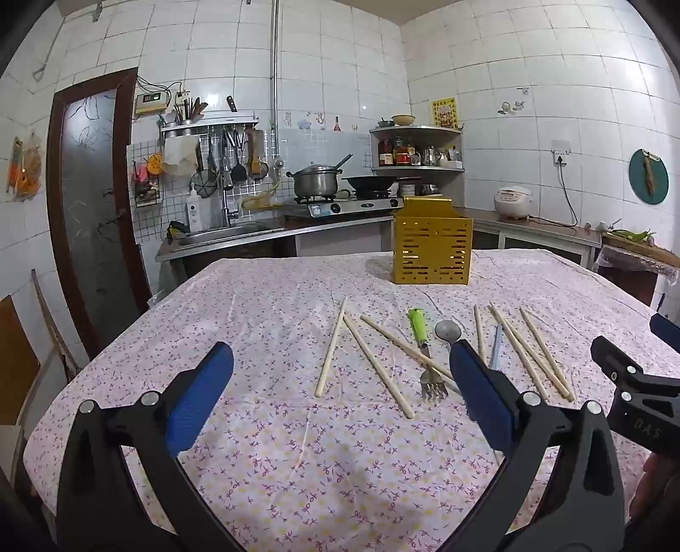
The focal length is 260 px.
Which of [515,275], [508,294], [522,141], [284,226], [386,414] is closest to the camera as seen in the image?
[386,414]

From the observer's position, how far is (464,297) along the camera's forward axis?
419 millimetres

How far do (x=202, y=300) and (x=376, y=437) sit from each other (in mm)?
393

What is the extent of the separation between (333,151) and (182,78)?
1.200 meters

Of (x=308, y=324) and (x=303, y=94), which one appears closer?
(x=308, y=324)

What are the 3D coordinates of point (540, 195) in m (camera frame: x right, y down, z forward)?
(1.383, -0.520, 1.358)

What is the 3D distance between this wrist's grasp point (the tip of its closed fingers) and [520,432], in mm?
96

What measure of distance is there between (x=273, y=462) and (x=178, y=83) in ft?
5.877

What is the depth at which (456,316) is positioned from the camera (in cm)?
35.9

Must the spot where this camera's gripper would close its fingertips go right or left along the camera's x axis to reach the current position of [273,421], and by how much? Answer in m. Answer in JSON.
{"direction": "left", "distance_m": 0.058}

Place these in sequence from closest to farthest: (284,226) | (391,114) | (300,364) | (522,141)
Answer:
(300,364)
(284,226)
(522,141)
(391,114)

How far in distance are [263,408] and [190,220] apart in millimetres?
1400

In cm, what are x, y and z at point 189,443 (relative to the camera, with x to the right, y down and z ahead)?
(-4.8, 5.6, 6.0)

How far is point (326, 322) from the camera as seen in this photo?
0.366 metres

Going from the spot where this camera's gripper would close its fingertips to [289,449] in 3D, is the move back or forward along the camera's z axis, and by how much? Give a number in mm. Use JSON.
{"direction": "forward", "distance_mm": 41}

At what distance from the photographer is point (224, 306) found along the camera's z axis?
1.375 ft

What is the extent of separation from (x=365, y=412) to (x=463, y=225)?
1.250 ft

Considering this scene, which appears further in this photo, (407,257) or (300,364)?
(407,257)

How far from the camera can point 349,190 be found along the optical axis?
1.850 metres

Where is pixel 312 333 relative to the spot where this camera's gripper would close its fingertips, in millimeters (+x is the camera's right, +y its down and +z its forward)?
(-36, 49, 210)

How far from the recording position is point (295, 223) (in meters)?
1.255

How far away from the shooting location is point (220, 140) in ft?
4.199

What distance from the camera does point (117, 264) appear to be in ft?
3.637

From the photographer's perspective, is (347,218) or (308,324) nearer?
(308,324)

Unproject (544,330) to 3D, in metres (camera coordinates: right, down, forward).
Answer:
(0.299, 0.087, 0.290)

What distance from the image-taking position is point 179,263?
0.927 metres

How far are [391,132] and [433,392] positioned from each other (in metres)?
2.049
